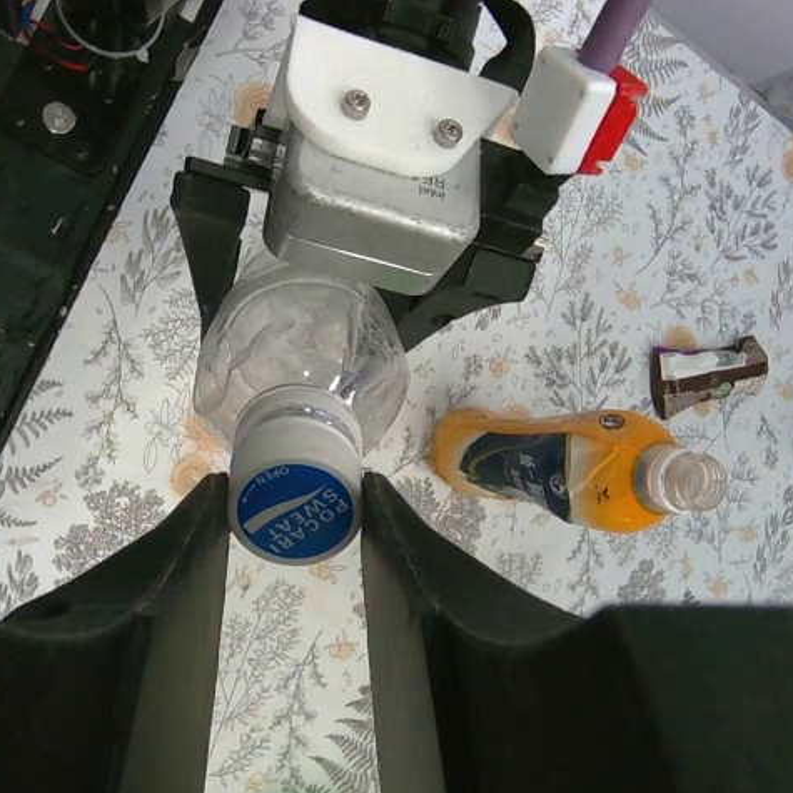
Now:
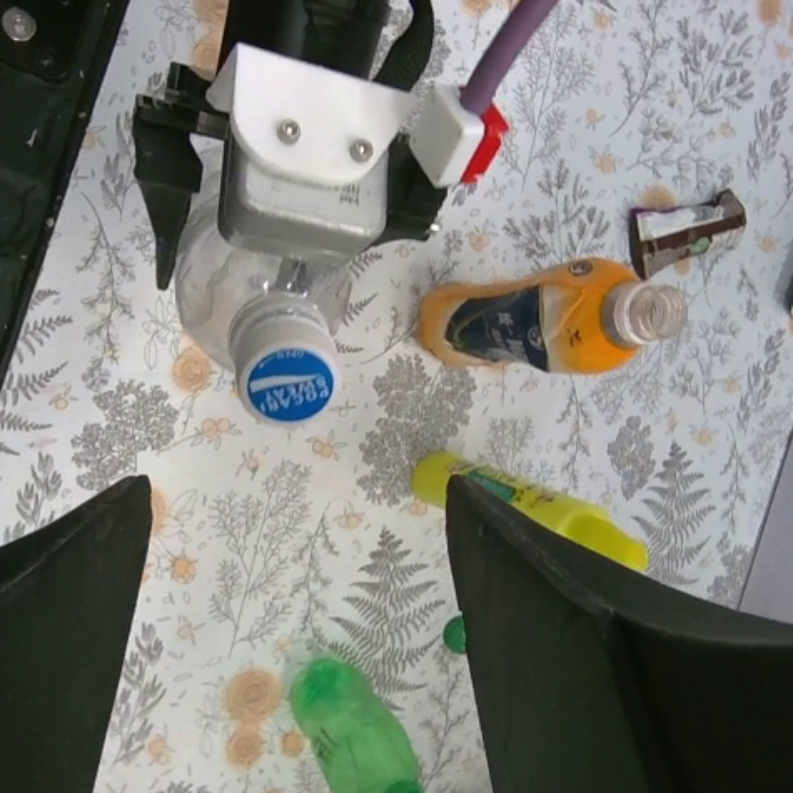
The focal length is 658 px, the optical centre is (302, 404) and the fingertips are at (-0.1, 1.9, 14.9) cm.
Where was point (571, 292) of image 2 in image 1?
[602, 447]
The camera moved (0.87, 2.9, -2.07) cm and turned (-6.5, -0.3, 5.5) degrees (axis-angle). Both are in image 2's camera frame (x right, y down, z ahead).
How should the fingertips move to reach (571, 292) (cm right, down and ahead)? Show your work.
Same point in image 1: (602, 447)
Lens distortion: small
Without the rotation = (602, 447) rotated by (6.5, 0.3, -5.5) degrees = (606, 343)
Disparity in y = 343 - 292 = 51 px
Pixels from centre = 343 - 404 = -61 px
Depth = (focal length · move down - pixels from centre · move ahead) / disparity = (658 · 2.9 - (-61) · (-2.07)) / 51 = (1908.2 - 126.27) / 51 = 1781.93 / 51 = 34.9 cm
Right of the camera = (x - centre x) · depth / focal length = (571 - 302) · 34.9 / 658 = 14.3 cm
Down from the camera = (y - centre y) · depth / focal length = (292 - 404) · 34.9 / 658 = -5.9 cm
Offset = (right, down, depth) - fingertips = (14.3, -5.9, 34.9) - (-0.1, 1.9, 14.9) = (14.4, -7.8, 20.0) cm
Between the fingers? no
